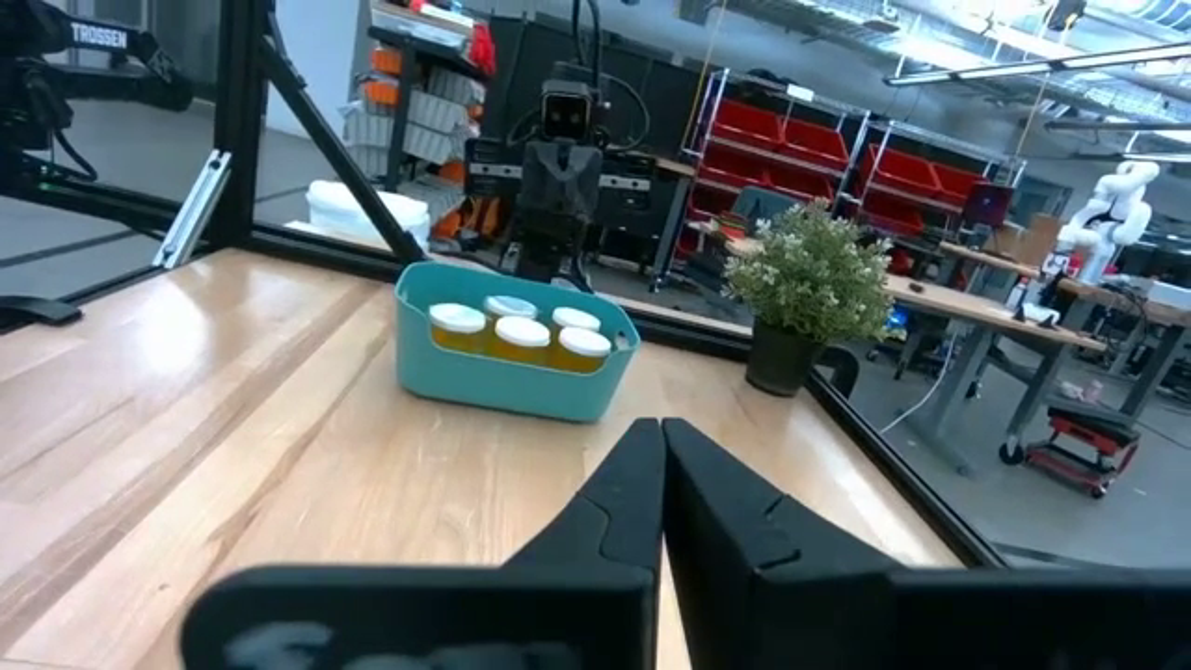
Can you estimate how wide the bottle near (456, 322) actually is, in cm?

3.9 centimetres

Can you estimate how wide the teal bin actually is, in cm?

18.1 centimetres

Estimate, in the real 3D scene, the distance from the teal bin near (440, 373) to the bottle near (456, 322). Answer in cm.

4.1 centimetres

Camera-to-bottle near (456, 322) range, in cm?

47.2 centimetres

